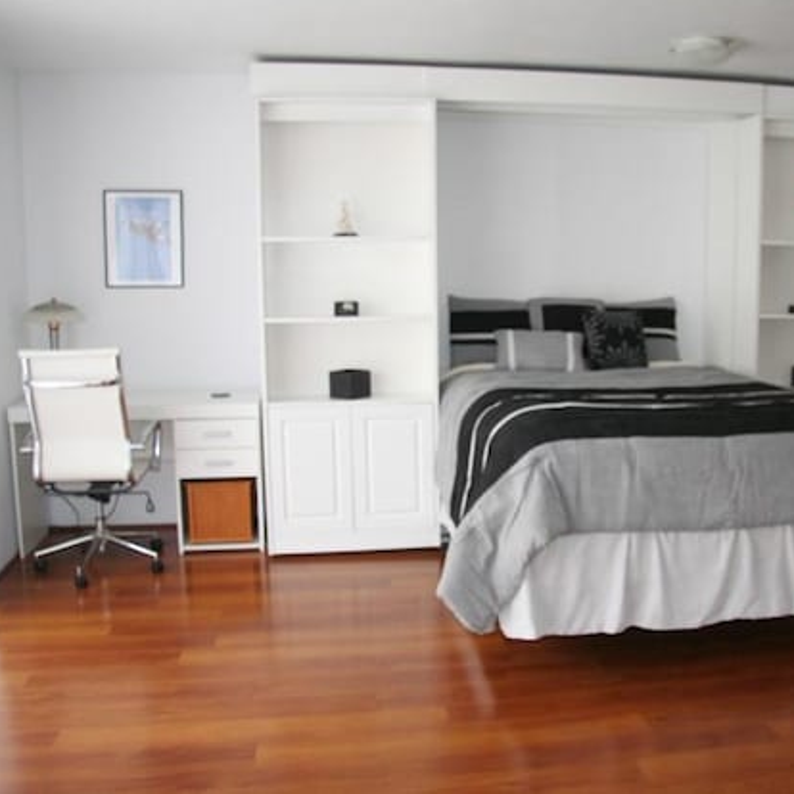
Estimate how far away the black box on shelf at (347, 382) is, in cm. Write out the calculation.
Edges: (328, 384), (371, 384)
Real size ≈ 20.9 cm
Size in pixels = 371 - 328 = 43 px
Focal length ≈ 930 px
Distance from the camera = focal length · real size / size in pixels = 930 · 20.9 / 43 = 452.0 cm
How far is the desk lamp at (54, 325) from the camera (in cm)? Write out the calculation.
Edges: (31, 305), (60, 348)
Real size ≈ 24.1 cm
Size in pixels = √((60 - 31)² + (348 - 305)²) = 52 px
Distance from the camera = focal length · real size / size in pixels = 930 · 24.1 / 52 = 431.0 cm
